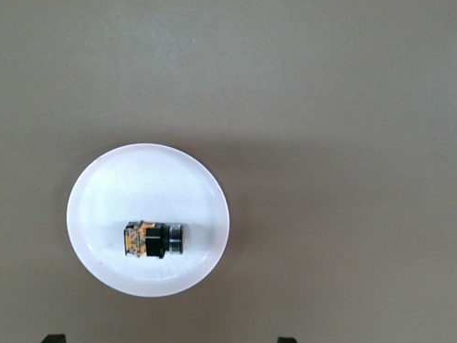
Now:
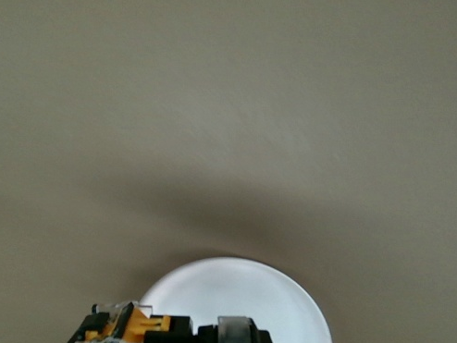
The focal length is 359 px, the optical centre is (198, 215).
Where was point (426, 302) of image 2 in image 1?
[293, 148]
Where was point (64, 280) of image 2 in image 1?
[1, 200]
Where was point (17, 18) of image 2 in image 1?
out of view
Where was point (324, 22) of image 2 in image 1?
out of view
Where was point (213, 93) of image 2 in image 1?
[76, 6]
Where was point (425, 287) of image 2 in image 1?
[288, 135]
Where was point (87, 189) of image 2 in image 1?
out of view
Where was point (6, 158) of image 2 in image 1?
out of view
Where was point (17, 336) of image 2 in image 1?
out of view
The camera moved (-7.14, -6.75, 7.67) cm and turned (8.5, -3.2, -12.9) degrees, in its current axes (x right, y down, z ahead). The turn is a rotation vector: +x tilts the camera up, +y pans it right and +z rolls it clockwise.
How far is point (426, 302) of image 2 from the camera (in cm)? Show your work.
Same point in image 1: (293, 148)
Lens distortion: small
Corrected for the turn = (293, 148) rotated by (-8.5, 3.2, 12.9) degrees = (320, 226)
Parallax in x = 320 - 426 = -106 px
Pixels from centre = 320 - 198 = 122 px
Depth = (focal length × move right - pixels from centre × move ahead) / parallax = (359 × (-7.14) - 122 × 7.67) / (-106) = (-2563.26 - 935.74) / (-106) = -3499 / (-106) = 33.0 cm
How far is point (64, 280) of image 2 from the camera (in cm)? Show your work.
Same point in image 1: (1, 200)
Lens distortion: small
Corrected for the turn = (1, 200) rotated by (-8.5, 3.2, 12.9) degrees = (29, 212)
Parallax in y = 212 - 280 = -68 px
Pixels from centre = 212 - 215 = -3 px
Depth = (focal length × move down - pixels from centre × move ahead) / parallax = (359 × (-6.75) - (-3) × 7.67) / (-68) = (-2423.25 - (-23.01)) / (-68) = -2400.24 / (-68) = 35.3 cm
